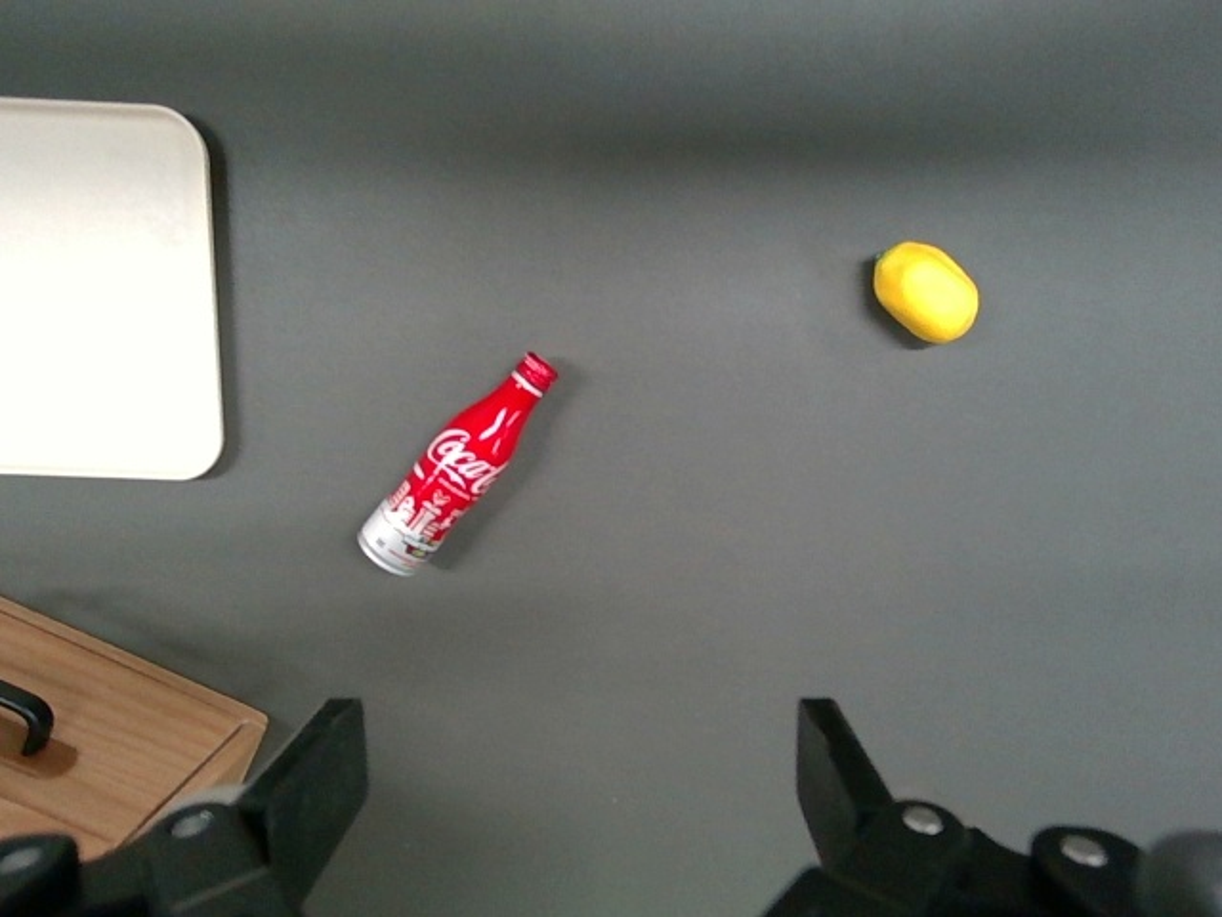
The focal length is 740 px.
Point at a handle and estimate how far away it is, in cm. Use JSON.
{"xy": [35, 730], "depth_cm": 46.5}
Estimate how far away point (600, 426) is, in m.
0.568
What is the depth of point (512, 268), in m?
0.547
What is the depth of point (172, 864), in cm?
8.6
